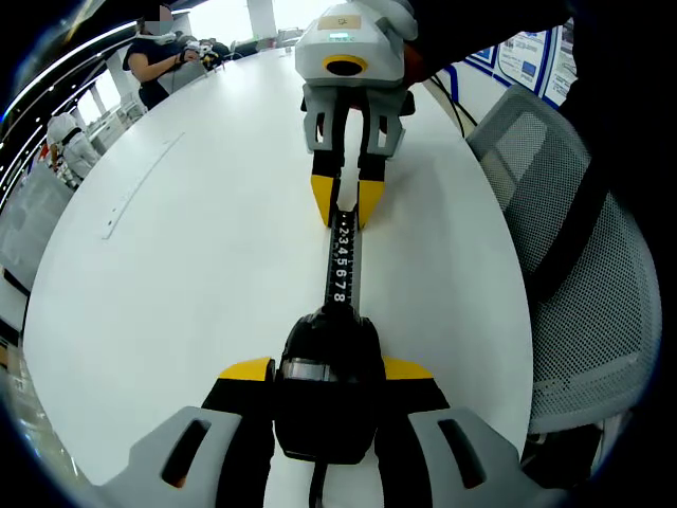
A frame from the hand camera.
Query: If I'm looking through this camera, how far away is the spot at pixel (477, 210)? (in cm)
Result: From the viewpoint of this photo, the spot at pixel (477, 210) is 22.9 centimetres away.
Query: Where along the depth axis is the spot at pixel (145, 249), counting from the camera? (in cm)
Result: The depth of the spot at pixel (145, 249) is 22.0 centimetres.
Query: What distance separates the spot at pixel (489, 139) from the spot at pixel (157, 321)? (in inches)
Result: Between the spot at pixel (489, 139) and the spot at pixel (157, 321), the distance is 20.6 inches.
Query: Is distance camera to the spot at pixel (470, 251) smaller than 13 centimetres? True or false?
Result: false
